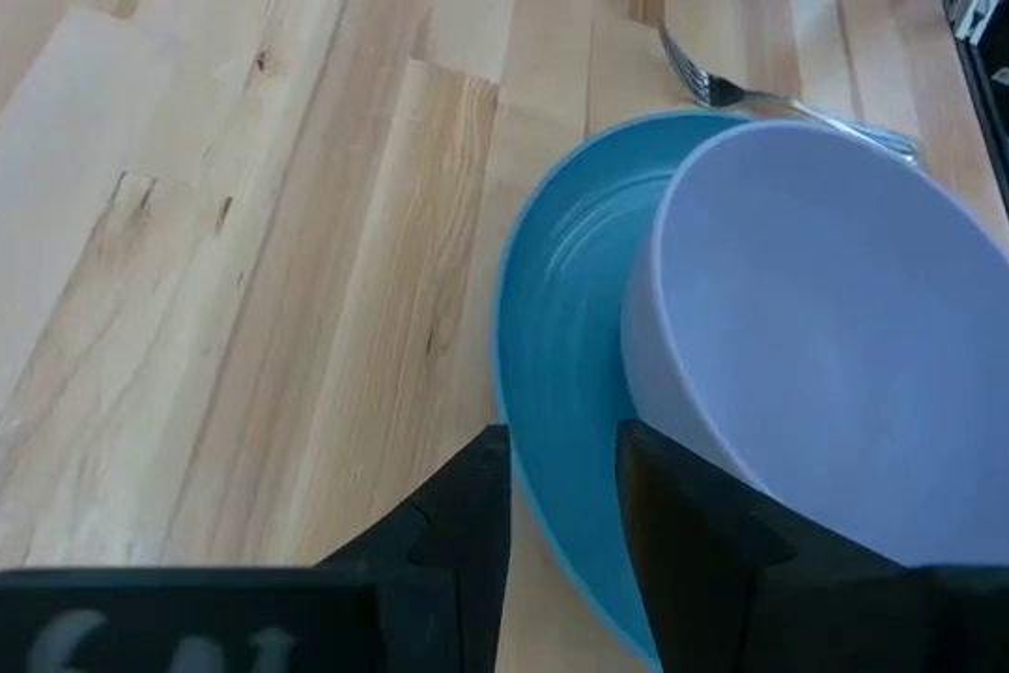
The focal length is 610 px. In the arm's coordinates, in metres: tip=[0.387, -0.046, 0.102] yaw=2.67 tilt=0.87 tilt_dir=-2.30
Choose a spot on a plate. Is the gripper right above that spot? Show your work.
Plate: at (563, 400)
Spot straight below the gripper: (444, 543)
Gap right in the picture ≈ 0.039 m
Gap up in the picture ≈ 0.050 m
Picture right, in the arm's axes = (cos(yaw), sin(yaw)) = (cos(2.67), sin(2.67)) = (-0.891, 0.454)
Picture up, in the arm's axes = (-sin(yaw), cos(yaw)) = (-0.454, -0.891)
Move = gap right × picture right + gap up × picture up = 0.039 × (-0.891, 0.454) + 0.050 × (-0.454, -0.891) = (-0.057, -0.027) m
New position = tip + move = (0.387, -0.046) + (-0.057, -0.027) = (0.330, -0.073) m
Distance to move = √((-0.057)² + (-0.027)²) = 0.063 m
Lined up (within 0.02 m)? 0.063 ≥ 0.02, so no
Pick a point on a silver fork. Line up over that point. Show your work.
Silver fork: at (716, 92)
Spot straight below the gripper: (444, 543)
Gap right in the picture ≈ 0.137 m
Gap up in the picture ≈ 0.242 m
Picture right, in the arm's axes = (cos(yaw), sin(yaw)) = (cos(2.67), sin(2.67)) = (-0.891, 0.454)
Picture up, in the arm's axes = (-sin(yaw), cos(yaw)) = (-0.454, -0.891)
Move = gap right × picture right + gap up × picture up = 0.137 × (-0.891, 0.454) + 0.242 × (-0.454, -0.891) = (-0.232, -0.153) m
New position = tip + move = (0.387, -0.046) + (-0.232, -0.153) = (0.155, -0.199) m
Distance to move = √((-0.232)² + (-0.153)²) = 0.278 m
Lined up before moving (within 0.02 m)? 0.278 ≥ 0.02, so no
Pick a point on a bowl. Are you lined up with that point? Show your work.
Bowl: at (845, 363)
Spot straight below the gripper: (444, 543)
Gap right in the picture ≈ 0.156 m
Gap up in the picture ≈ 0.073 m
Picture right, in the arm's axes = (cos(yaw), sin(yaw)) = (cos(2.67), sin(2.67)) = (-0.891, 0.454)
Picture up, in the arm's axes = (-sin(yaw), cos(yaw)) = (-0.454, -0.891)
Move = gap right × picture right + gap up × picture up = 0.156 × (-0.891, 0.454) + 0.073 × (-0.454, -0.891) = (-0.172, 0.006) m
New position = tip + move = (0.387, -0.046) + (-0.172, 0.006) = (0.215, -0.040) m
Distance to move = √((-0.172)² + 0.006²) = 0.172 m
Lined up (within 0.02 m)? 0.172 ≥ 0.02, so no
